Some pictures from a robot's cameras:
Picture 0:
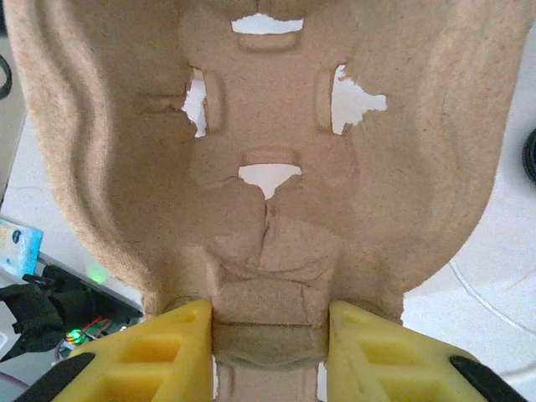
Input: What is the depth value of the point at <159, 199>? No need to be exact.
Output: 4 inches
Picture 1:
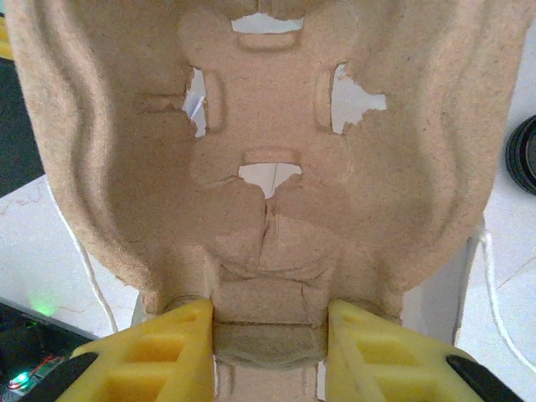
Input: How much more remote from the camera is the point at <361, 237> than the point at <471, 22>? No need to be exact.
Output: 1 inch
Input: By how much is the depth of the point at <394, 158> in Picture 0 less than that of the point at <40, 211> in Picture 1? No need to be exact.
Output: 15 inches
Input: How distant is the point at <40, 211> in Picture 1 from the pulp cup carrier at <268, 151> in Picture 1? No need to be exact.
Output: 18 inches
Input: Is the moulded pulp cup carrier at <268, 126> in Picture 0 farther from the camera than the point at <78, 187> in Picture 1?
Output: Yes
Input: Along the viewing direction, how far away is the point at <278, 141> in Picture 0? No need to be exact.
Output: 5 inches
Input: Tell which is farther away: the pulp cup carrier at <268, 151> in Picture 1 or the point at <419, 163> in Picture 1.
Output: The pulp cup carrier at <268, 151> in Picture 1
